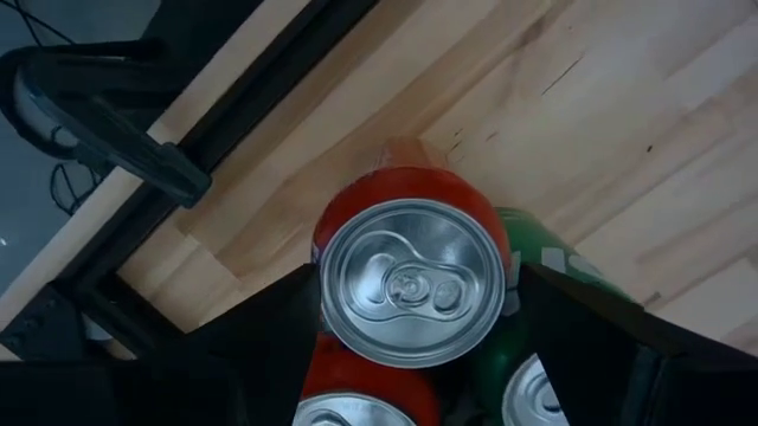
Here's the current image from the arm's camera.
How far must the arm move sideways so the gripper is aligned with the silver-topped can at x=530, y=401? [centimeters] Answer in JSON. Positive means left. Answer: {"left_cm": -3.5}
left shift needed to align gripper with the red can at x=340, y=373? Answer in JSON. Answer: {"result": true}
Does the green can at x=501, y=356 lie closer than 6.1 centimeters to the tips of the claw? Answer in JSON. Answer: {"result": true}
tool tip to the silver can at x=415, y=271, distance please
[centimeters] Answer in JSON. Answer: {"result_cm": 0.6}
